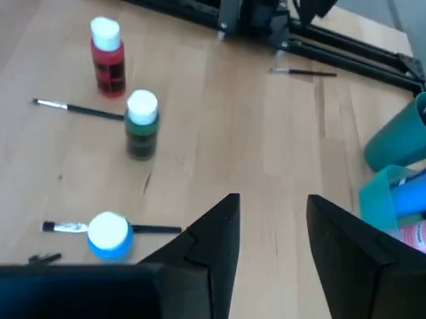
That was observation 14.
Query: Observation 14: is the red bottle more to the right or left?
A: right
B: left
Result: B
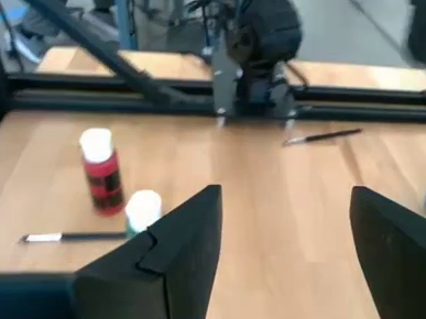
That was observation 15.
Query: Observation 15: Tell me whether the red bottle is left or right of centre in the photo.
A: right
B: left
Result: B
